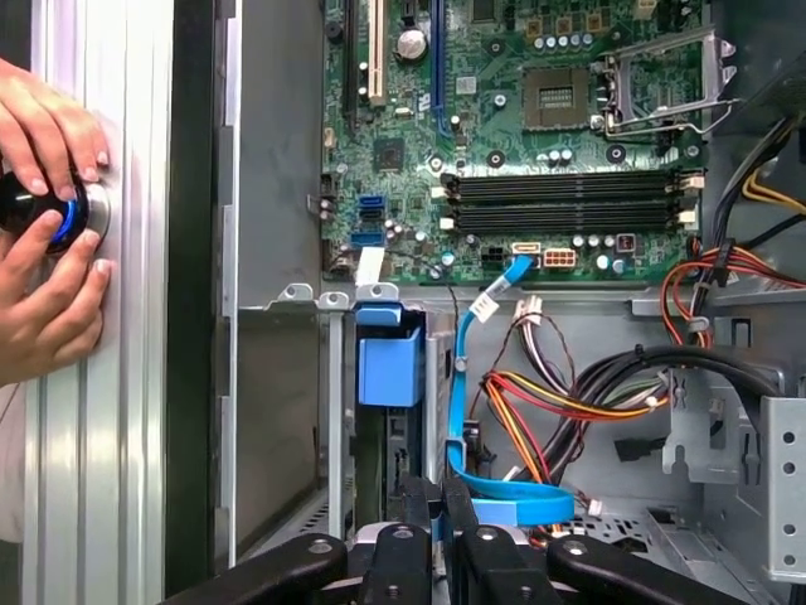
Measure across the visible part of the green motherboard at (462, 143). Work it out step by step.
True size ≈ 24.5 cm
Endpoints: (324, 143), (702, 143)
Size in pixels = 702 - 324 = 378 px
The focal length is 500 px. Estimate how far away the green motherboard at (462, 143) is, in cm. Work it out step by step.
Depth = focal length × true size / size in pixels = 500 × 24.5 / 378 = 32.4 cm
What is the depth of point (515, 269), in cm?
28.0
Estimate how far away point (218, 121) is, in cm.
20.0
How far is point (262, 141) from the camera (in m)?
0.276
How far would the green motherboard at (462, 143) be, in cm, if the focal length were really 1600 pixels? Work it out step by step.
Depth = focal length × true size / size in pixels = 1600 × 24.5 / 378 = 103.7 cm
